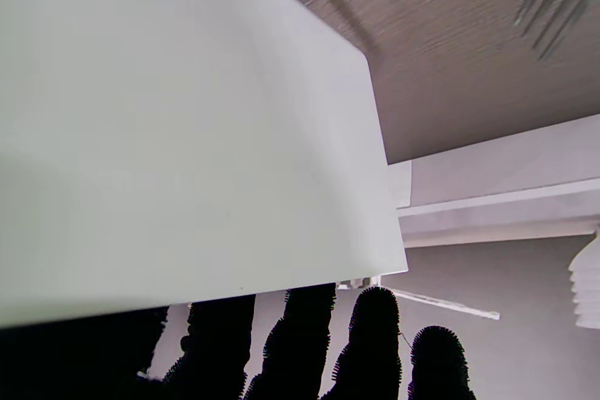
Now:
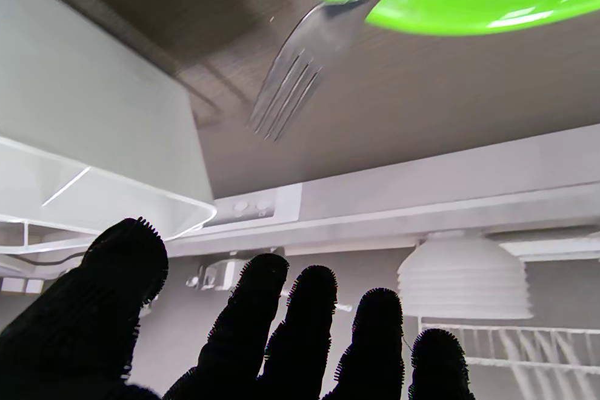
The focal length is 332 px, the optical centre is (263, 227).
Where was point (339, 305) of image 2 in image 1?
[478, 310]
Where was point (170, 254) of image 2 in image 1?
hidden
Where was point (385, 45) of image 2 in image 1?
out of view
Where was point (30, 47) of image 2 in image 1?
out of view
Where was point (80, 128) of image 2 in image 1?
[209, 67]
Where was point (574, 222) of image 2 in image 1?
out of view
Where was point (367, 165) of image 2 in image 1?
[510, 130]
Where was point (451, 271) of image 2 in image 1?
out of view
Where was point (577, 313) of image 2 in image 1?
out of view
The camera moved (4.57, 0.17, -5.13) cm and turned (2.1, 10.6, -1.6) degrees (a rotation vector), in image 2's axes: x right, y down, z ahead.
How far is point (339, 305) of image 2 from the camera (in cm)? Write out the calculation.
Same point in image 1: (478, 310)
Lens distortion: small
Without the rotation = (478, 310) rotated by (-2.1, -10.6, 1.6) degrees = (399, 319)
Disparity in x = 399 − 339 = 60 px
Pixels from centre = 399 − 263 = 136 px
Depth = (focal length × move right − pixels from centre × move ahead) ÷ disparity = (332 × 4.57 − 136 × (-5.13)) ÷ 60 = (1517.24 − (-697.68)) ÷ 60 = 2214.92 ÷ 60 = 36.9 cm
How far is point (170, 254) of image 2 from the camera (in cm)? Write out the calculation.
Same point in image 1: hidden, so can't triangulate
Depth by eye ≈ 55.8 cm
